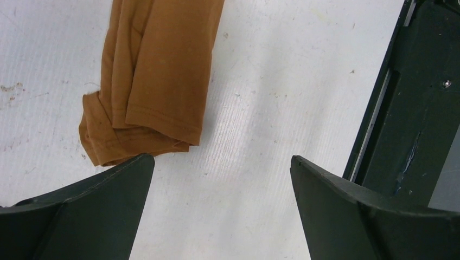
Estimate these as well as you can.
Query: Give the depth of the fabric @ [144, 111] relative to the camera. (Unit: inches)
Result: 7.8 inches.
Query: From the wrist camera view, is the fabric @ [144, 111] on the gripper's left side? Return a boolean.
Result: True
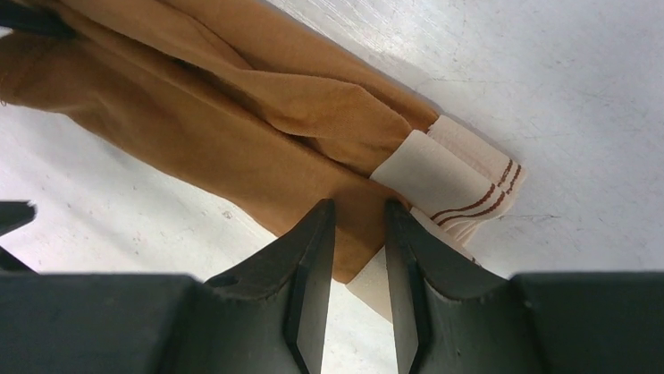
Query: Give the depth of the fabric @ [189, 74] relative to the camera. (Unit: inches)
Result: 5.9 inches.
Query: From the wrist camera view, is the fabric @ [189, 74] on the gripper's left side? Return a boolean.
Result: True
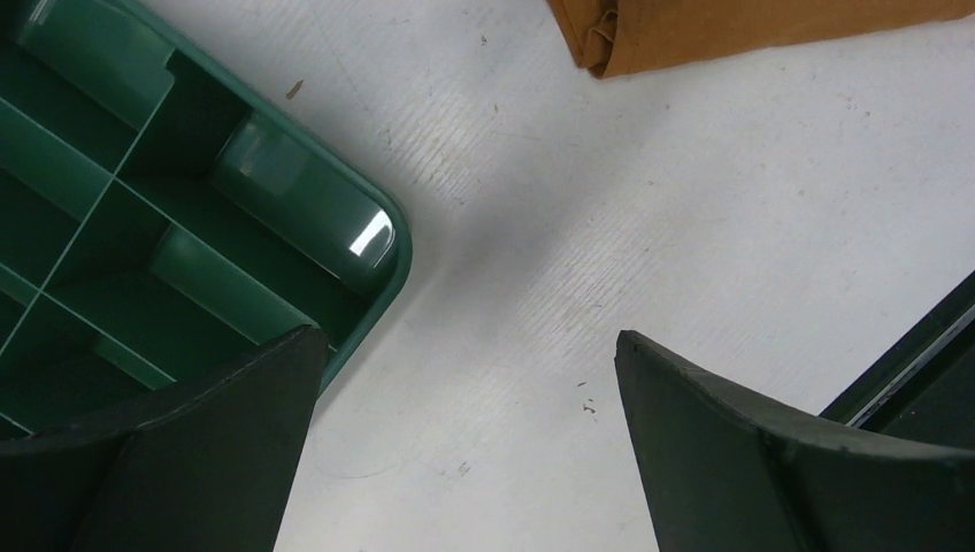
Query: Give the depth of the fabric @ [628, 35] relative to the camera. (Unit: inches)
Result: 9.2 inches.
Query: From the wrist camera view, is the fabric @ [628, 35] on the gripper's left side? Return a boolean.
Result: False
